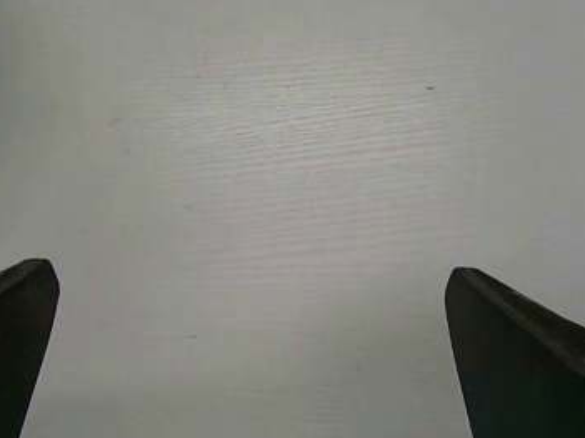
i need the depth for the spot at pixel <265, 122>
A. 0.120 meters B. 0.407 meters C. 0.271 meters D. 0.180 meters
B.
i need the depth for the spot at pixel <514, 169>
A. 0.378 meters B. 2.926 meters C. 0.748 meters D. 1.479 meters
A.
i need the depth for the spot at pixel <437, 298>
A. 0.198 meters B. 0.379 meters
B.
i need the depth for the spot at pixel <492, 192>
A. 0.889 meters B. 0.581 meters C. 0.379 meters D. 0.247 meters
C.
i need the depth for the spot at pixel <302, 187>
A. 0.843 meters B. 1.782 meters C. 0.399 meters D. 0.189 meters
C.
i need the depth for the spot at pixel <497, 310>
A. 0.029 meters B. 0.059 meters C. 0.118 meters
C.
